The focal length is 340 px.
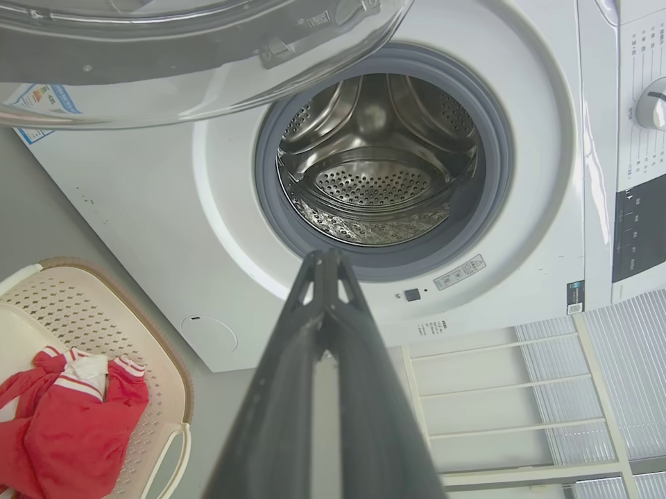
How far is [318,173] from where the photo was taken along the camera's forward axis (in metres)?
0.879

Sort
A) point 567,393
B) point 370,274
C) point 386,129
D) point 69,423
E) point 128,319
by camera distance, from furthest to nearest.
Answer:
1. point 567,393
2. point 386,129
3. point 370,274
4. point 128,319
5. point 69,423

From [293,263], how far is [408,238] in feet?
0.627

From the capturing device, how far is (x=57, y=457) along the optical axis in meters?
0.368

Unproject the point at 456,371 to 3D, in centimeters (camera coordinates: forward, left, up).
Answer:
(212.1, -76.4, -75.8)

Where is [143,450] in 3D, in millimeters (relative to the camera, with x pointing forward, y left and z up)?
(460, 258, -274)

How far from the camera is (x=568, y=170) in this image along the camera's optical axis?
42.0 centimetres

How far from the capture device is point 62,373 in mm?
408

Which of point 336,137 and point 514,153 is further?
point 336,137

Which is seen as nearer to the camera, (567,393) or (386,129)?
(386,129)

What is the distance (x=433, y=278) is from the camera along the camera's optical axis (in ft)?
1.808

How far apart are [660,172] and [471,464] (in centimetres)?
213.8

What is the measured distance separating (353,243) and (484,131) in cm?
26.5

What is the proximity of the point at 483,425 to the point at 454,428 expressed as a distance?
17.0 centimetres

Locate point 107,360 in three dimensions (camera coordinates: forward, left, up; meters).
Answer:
(0.472, 0.314, -0.156)

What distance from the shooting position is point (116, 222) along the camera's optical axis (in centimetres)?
53.4

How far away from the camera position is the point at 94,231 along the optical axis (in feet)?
1.817

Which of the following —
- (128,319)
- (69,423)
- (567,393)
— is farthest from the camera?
(567,393)

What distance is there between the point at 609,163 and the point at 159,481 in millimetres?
689

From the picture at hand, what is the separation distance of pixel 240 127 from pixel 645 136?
0.506 metres

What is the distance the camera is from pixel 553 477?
182.4 centimetres

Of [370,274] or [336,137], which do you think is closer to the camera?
[370,274]

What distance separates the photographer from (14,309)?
1.414ft
